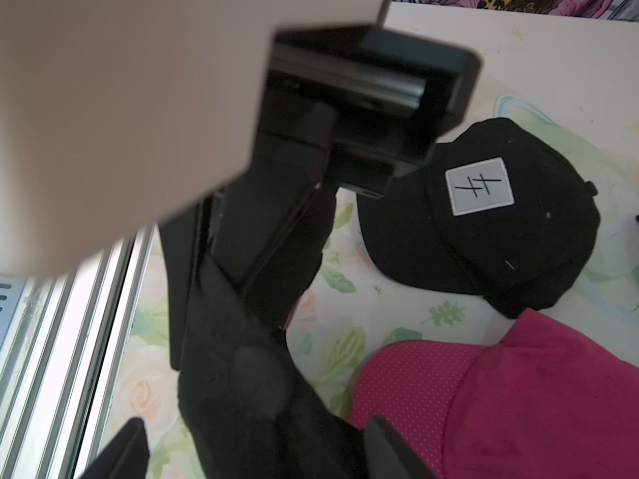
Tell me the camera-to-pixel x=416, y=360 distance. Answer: 321 millimeters
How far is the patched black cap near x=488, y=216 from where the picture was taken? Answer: 353 millimeters
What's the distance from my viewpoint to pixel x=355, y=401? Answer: 300 millimeters
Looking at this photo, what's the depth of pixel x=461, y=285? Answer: 367 millimeters
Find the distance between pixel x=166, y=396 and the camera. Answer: 292 millimeters
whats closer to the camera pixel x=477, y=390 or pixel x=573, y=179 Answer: pixel x=477, y=390
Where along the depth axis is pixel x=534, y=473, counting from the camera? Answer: 259 millimeters
